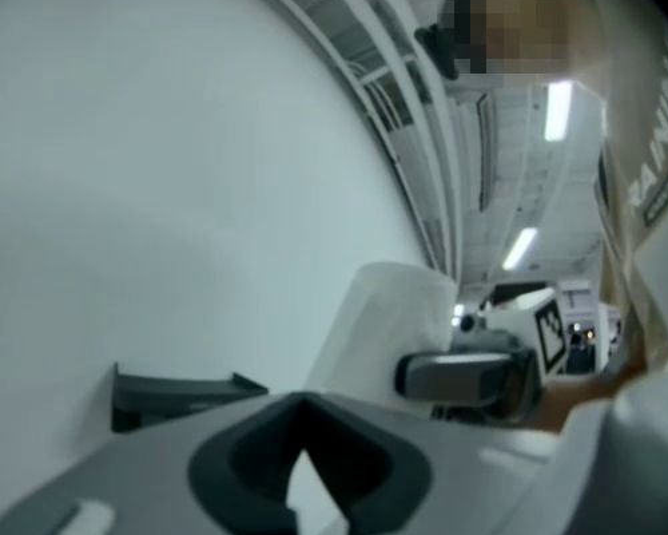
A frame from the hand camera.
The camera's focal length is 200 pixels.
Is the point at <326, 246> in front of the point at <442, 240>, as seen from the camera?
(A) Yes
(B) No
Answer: A
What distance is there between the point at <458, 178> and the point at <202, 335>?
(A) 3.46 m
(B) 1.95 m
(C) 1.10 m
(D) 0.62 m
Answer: B
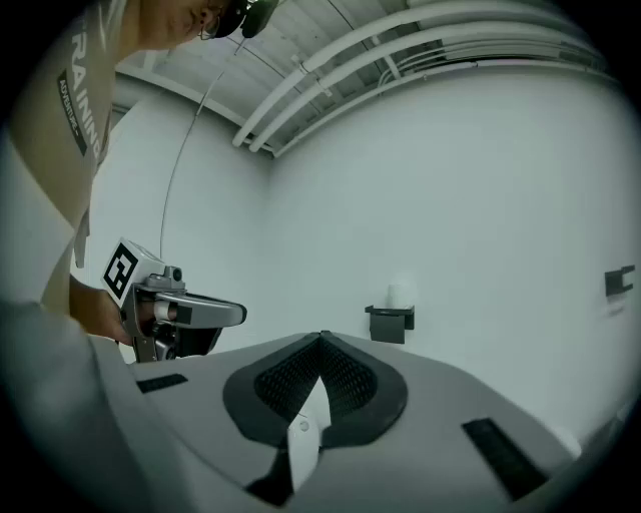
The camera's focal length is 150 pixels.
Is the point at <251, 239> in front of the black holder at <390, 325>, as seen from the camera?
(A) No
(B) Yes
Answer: A
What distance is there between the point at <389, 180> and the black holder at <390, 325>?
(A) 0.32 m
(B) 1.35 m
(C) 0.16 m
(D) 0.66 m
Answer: D
